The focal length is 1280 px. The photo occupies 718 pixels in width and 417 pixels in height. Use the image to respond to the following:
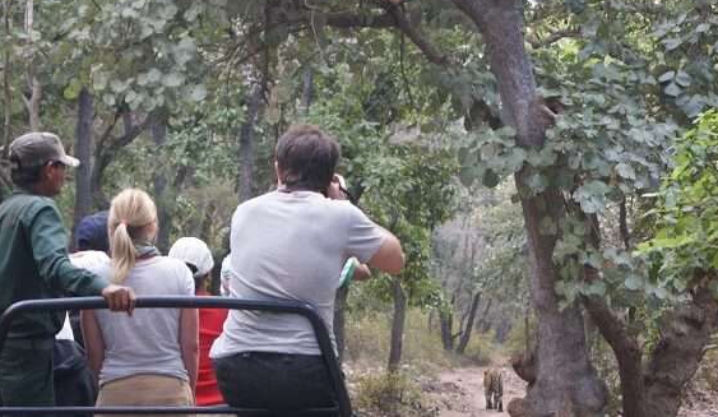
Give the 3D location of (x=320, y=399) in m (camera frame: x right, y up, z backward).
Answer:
(-0.11, -0.55, -3.65)

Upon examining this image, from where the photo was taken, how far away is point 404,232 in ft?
59.0

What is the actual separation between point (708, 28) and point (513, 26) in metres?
1.06

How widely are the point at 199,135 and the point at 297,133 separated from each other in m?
12.9

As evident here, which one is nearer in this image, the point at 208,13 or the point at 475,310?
the point at 208,13

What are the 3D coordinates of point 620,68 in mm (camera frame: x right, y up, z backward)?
(1439, 772, -7011)

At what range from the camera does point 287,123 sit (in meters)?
16.4

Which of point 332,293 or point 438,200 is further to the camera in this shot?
point 438,200

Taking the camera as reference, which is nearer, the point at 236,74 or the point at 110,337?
the point at 110,337

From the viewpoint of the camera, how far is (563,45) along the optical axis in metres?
8.99

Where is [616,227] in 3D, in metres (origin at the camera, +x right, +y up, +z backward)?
(2.48, -0.18, -12.25)

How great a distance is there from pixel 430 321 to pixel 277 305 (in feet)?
114

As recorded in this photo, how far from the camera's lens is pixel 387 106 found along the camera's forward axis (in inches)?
587

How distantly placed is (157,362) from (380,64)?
4548 millimetres

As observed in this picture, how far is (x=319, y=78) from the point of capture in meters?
12.4

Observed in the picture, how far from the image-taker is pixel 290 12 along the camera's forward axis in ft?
25.6

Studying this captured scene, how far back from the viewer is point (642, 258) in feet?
20.6

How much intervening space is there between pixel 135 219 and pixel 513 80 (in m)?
3.06

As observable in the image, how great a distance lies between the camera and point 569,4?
767cm

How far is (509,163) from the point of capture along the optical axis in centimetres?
643

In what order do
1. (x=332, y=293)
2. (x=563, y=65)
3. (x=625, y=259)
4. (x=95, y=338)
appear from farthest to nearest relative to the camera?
(x=563, y=65)
(x=625, y=259)
(x=95, y=338)
(x=332, y=293)

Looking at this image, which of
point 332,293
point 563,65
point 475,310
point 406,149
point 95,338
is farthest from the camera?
point 475,310

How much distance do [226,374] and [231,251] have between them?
41 cm
